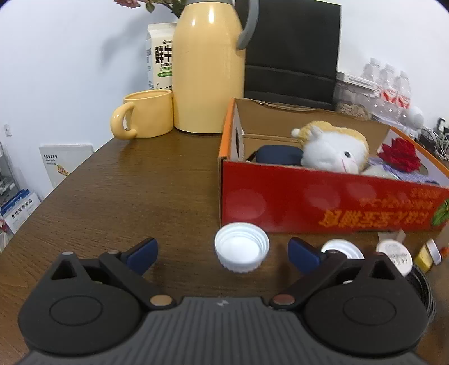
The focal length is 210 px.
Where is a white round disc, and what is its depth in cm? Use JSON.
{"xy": [394, 254], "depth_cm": 12.7}
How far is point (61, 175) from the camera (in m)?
0.836
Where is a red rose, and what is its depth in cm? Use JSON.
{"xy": [401, 154], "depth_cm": 19.1}
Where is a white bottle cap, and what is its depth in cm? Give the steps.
Pixel: (241, 247)
Endpoints: (214, 247), (269, 247)
Size in pixels = 269 − 214 = 55 px
Real size ≈ 4.2 cm
Distance from the camera = focal length × real size ÷ size in pixels = 210 × 4.2 ÷ 55 = 16.0 cm
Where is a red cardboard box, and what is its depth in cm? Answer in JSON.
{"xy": [308, 202], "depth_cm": 15.6}
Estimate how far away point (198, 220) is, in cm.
19.8
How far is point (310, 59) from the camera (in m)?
0.390
